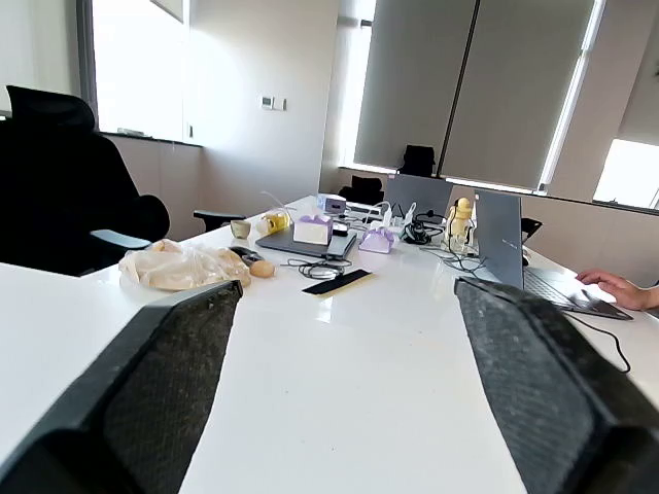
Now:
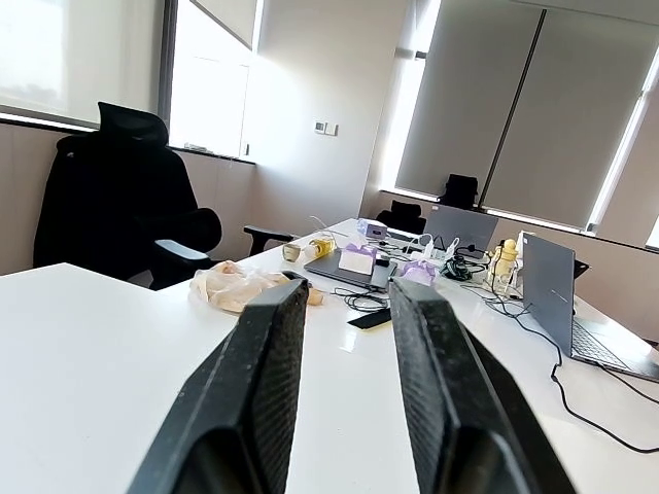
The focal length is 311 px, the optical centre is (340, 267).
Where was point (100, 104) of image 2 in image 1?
[9, 88]
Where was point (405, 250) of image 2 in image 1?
[364, 221]
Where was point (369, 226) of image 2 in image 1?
[327, 201]
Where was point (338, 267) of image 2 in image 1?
[292, 240]
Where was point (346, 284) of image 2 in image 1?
[301, 255]
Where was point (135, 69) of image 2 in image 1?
[50, 48]
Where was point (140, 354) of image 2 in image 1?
[54, 342]
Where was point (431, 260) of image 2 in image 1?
[391, 228]
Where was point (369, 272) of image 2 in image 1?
[325, 242]
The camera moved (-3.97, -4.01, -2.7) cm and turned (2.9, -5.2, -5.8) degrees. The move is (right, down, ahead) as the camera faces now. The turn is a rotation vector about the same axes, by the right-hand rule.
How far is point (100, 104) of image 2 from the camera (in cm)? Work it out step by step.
Match in image 1: (9, 88)
Lens distortion: too large to triangulate
Depth by eye ~ 112.2 cm
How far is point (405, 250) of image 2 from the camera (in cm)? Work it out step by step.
Match in image 1: (364, 221)
Lens distortion: small
Without the rotation = (364, 221) rotated by (-2.9, 5.2, 5.8) degrees = (396, 241)
Parallax in x = 396 - 405 = -9 px, too small to triangulate
Depth by eye ~ 137.0 cm
